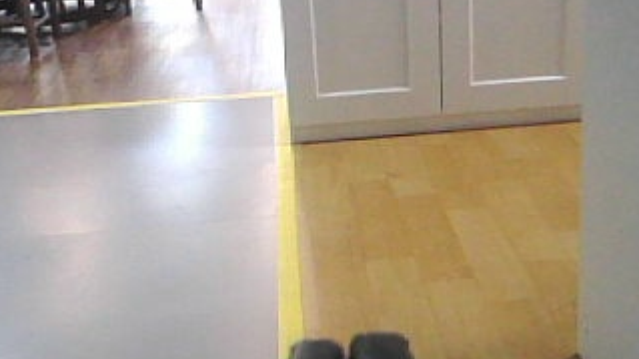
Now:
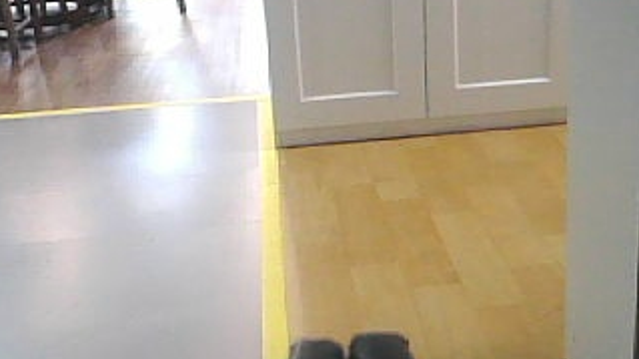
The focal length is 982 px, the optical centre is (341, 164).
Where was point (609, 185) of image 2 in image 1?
[622, 180]
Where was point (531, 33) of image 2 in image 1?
[546, 30]
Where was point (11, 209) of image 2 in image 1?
[29, 203]
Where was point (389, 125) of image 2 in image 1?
[404, 122]
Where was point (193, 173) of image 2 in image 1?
[209, 168]
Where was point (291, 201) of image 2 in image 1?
[306, 197]
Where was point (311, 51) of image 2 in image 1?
[326, 48]
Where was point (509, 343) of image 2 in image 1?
[522, 338]
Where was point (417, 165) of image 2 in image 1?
[431, 162]
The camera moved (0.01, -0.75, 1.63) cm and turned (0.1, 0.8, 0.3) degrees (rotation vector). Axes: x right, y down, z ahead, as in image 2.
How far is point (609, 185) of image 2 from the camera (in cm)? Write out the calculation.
In image 1: (622, 180)
Lens distortion: small
Corrected for the turn = (622, 180) rotated by (-0.1, -0.8, -0.3) degrees = (607, 180)
Shift in y = 180 - 185 = -5 px, too small to triangulate
Depth by eye: about 141.1 cm
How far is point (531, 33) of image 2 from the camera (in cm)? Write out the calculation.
In image 1: (546, 30)
Lens distortion: small
Corrected for the turn = (546, 30) rotated by (-0.1, -0.8, -0.3) degrees = (531, 31)
Shift in y = 31 - 33 = -2 px, too small to triangulate
Depth by eye: about 263.7 cm
